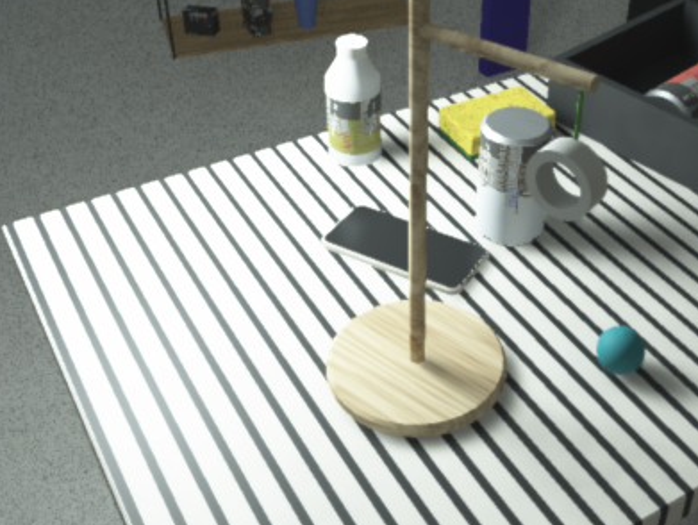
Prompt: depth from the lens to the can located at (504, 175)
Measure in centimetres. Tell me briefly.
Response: 87.3 centimeters or so.

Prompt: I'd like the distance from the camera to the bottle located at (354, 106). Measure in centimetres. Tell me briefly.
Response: That's 99.3 centimeters.

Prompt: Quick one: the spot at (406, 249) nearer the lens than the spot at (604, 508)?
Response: Nope.

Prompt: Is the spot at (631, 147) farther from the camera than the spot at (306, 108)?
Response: Nope.

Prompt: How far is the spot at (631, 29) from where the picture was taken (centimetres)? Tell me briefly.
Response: About 112.2 centimeters.

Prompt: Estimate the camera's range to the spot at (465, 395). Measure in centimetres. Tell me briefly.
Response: 76.6 centimeters or so.

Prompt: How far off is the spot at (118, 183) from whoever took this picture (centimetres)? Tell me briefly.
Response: I'd say 241.2 centimeters.

